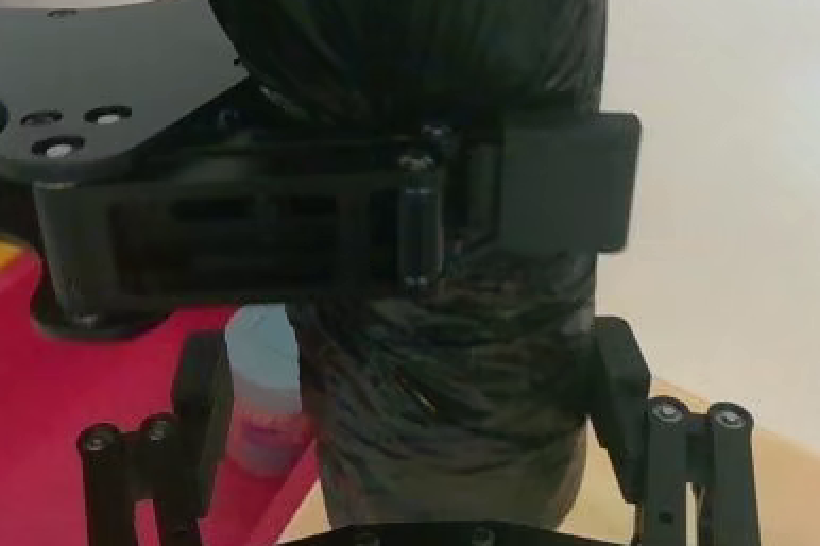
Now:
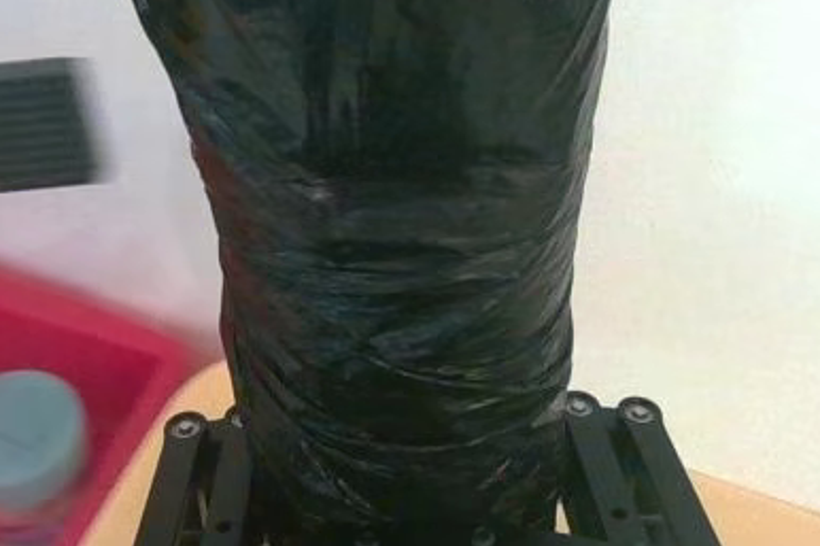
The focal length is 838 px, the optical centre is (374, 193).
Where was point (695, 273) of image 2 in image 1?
out of view
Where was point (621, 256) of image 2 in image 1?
out of view
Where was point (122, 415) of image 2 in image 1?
hidden
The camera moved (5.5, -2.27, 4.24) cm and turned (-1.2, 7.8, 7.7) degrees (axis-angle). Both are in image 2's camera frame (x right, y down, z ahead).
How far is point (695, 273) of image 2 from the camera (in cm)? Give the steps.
In image 1: out of view, so can't triangulate
Depth by eye ≈ 29.6 cm
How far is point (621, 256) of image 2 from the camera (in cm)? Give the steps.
In image 1: out of view, so can't triangulate
Depth by eye ≈ 30.1 cm
